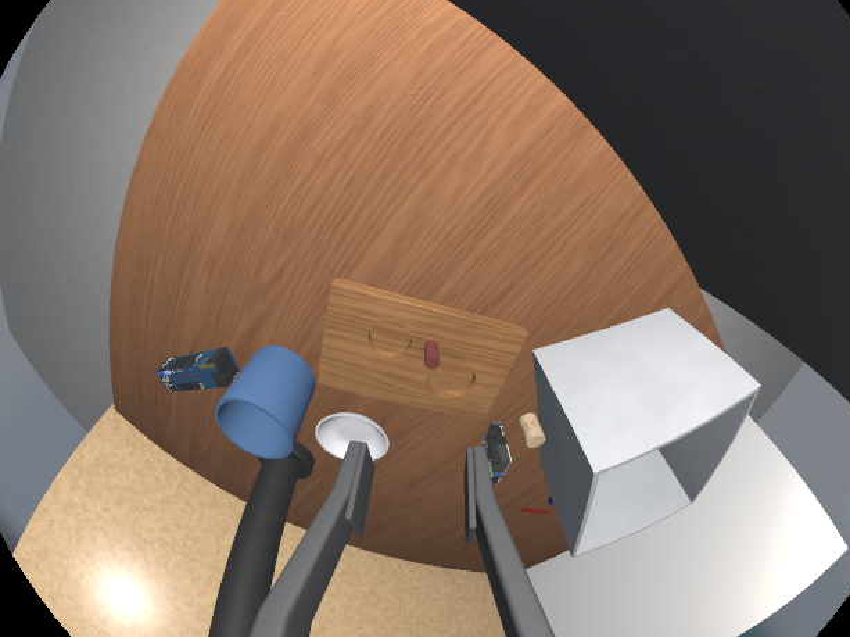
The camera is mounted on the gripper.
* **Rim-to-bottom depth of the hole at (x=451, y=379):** 0.4 in
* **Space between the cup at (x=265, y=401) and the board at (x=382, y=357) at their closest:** 0.3 in
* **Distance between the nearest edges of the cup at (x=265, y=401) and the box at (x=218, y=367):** 0.7 in
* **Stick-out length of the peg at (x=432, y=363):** 1.1 in
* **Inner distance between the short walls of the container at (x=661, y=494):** 8.6 in
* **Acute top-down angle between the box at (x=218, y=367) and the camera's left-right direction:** 12 degrees
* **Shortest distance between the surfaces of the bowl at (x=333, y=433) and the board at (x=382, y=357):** 1.1 in
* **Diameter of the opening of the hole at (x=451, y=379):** 2.0 in
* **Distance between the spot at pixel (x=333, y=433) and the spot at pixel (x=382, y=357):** 5.9 in
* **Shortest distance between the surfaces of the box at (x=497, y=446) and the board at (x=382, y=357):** 0.9 in
